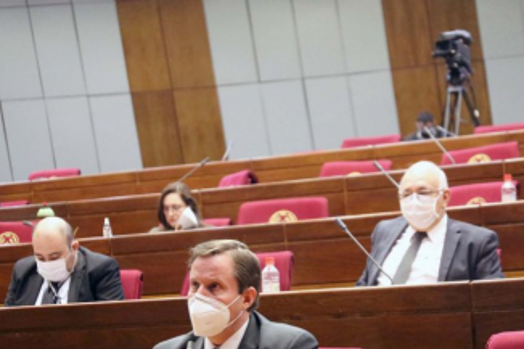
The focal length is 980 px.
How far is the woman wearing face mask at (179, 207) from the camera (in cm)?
588.3
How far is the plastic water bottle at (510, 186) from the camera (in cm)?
545.3
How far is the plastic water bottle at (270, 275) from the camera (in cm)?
431.2
